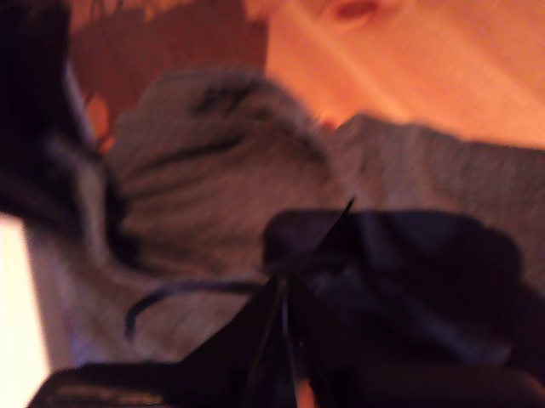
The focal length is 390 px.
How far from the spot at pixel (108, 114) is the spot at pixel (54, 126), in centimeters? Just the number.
18.2
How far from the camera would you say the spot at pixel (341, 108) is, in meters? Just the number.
0.228
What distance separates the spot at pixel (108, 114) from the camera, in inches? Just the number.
12.4
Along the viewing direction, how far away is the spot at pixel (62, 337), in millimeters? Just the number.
257
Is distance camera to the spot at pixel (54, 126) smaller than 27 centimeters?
yep
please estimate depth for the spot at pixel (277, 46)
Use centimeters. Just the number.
26.5
